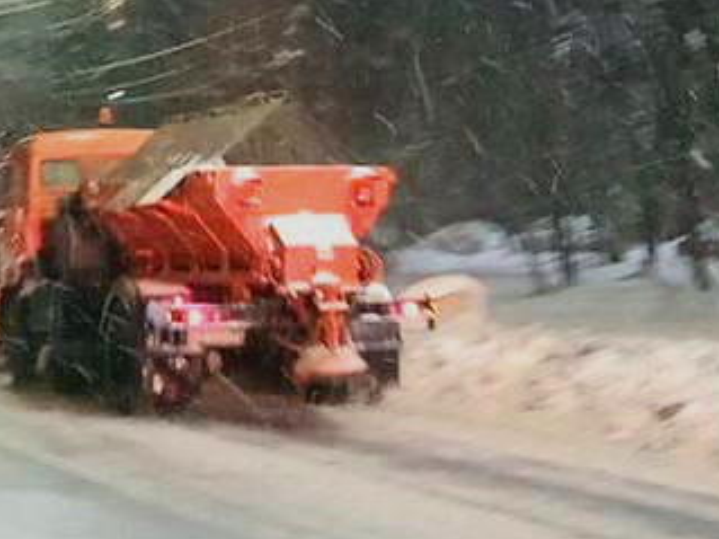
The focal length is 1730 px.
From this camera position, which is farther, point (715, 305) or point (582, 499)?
point (715, 305)

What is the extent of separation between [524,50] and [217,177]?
15.4m

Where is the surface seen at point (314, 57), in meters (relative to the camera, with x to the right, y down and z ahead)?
(-0.85, -3.99, 32.47)

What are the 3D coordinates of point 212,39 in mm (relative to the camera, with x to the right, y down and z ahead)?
(-2941, -4615, 34544)

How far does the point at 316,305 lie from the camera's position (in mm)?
13978

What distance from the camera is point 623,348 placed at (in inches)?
587

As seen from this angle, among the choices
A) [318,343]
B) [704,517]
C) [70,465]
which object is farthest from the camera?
[318,343]

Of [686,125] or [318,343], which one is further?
[686,125]

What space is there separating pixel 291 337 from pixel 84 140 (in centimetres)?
452

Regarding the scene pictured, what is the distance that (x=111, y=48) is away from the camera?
37.4 m

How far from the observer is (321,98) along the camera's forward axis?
3224 centimetres

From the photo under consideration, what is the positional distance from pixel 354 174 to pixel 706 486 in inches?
204

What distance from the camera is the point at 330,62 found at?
3226cm

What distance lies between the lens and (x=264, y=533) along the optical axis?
30.1ft

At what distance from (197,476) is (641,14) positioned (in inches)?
621

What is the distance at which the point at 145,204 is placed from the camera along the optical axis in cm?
1503

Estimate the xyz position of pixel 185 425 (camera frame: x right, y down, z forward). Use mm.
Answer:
(-1404, 1258, 13954)

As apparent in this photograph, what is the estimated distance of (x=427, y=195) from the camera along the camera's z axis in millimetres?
35899

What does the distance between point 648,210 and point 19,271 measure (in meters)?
13.2

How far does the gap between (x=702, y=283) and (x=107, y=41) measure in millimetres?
15568

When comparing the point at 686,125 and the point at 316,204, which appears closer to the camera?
the point at 316,204

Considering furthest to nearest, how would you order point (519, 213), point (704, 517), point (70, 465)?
1. point (519, 213)
2. point (70, 465)
3. point (704, 517)

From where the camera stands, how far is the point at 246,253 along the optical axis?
14.3 m
